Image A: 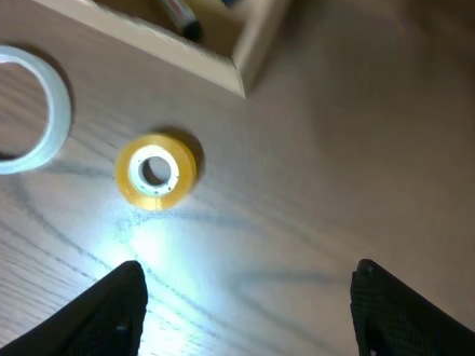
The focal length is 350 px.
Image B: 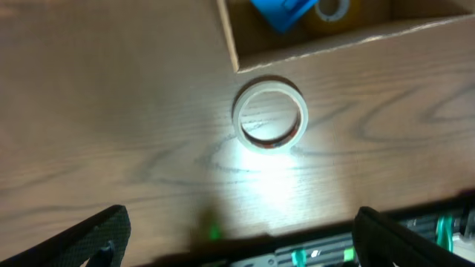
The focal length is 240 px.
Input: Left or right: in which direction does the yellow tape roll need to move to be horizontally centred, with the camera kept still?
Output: left
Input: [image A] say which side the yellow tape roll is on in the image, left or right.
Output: left
